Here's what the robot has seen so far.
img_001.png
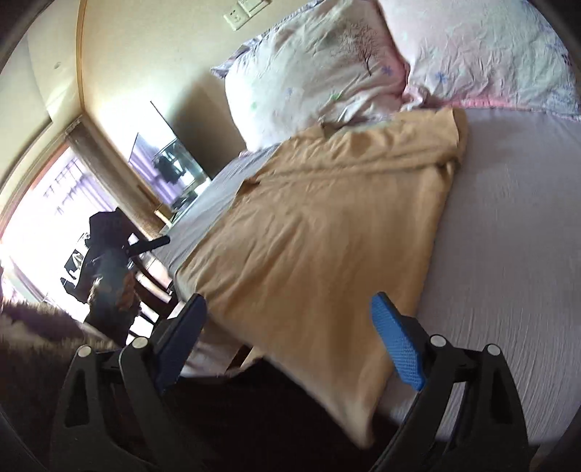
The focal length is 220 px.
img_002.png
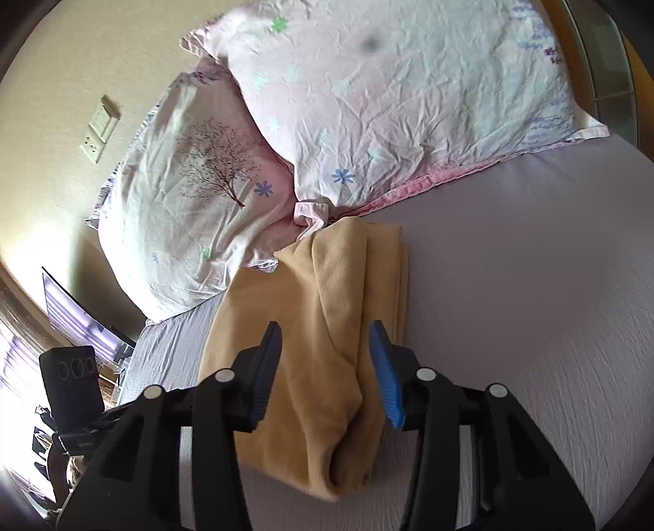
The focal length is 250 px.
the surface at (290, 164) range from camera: 13 in.
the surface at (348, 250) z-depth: 8 in.
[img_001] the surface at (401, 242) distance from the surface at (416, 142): 7 in.
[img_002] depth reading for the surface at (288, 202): 14 in.
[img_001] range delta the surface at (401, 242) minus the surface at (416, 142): -4 in.
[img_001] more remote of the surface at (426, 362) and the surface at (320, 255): The surface at (320, 255).
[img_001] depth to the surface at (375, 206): 8 in.
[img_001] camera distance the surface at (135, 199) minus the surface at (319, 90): 88 in.
